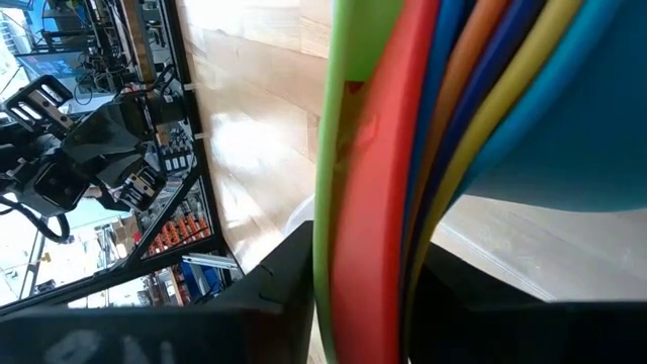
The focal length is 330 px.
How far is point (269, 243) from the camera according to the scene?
0.502 metres

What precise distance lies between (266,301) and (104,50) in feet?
10.251

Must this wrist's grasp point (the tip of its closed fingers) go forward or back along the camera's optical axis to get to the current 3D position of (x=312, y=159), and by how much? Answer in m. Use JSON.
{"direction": "forward", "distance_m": 0.189}

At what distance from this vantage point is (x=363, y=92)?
0.216 ft

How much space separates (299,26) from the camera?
255 millimetres

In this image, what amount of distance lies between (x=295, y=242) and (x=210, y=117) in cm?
58.2

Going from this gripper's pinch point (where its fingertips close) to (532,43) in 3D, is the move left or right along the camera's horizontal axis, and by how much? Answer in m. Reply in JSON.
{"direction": "right", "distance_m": 0.025}

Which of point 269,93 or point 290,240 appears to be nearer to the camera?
point 290,240

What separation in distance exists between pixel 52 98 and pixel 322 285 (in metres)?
0.425

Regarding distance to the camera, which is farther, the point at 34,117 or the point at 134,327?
the point at 34,117

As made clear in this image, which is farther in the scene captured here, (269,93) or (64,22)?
(64,22)

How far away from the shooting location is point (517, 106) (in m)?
0.058

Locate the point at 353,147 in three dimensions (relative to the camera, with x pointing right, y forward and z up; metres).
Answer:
(0.007, 0.068, 0.007)

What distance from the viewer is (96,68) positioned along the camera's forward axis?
8.434ft

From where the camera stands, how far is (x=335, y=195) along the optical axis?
73mm

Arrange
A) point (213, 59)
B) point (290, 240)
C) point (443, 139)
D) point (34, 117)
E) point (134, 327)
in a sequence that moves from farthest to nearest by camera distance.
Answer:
point (213, 59) → point (34, 117) → point (290, 240) → point (443, 139) → point (134, 327)

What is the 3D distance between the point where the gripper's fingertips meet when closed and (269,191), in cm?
33.4

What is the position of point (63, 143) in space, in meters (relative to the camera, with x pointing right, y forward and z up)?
(-0.283, 0.357, 0.042)

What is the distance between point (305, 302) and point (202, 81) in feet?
1.953

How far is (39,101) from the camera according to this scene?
0.348 metres

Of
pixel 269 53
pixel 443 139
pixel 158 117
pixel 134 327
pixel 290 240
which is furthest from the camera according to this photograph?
pixel 158 117

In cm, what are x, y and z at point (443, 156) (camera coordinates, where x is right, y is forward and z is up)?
(2.3, 6.3, 0.5)

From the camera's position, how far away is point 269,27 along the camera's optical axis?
0.989ft

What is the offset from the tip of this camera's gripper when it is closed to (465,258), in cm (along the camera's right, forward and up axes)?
(6.7, 6.6, -2.3)

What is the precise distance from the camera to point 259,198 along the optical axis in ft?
1.576

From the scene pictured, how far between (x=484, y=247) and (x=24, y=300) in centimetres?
96.0

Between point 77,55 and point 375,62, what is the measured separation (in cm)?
373.5
